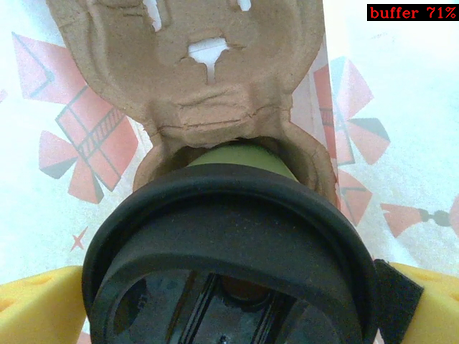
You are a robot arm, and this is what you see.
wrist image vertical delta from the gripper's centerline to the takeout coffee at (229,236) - Up: 2.8 cm
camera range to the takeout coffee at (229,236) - 6.9 cm
